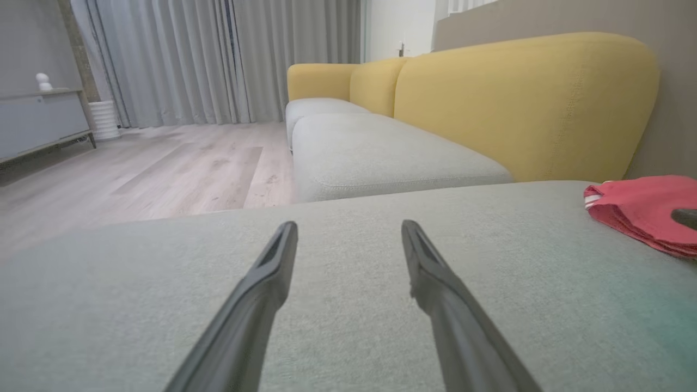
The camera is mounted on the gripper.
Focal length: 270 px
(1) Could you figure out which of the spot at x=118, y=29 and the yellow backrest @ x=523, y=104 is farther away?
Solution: spot at x=118, y=29
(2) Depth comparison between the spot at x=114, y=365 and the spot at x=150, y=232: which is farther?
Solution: spot at x=150, y=232
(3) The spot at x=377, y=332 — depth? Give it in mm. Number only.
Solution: 194
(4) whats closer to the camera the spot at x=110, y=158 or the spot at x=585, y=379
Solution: spot at x=585, y=379
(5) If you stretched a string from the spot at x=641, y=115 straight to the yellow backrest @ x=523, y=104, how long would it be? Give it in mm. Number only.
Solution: 278
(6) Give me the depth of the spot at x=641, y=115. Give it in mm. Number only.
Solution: 621
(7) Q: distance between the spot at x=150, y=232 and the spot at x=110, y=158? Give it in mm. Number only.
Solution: 2274
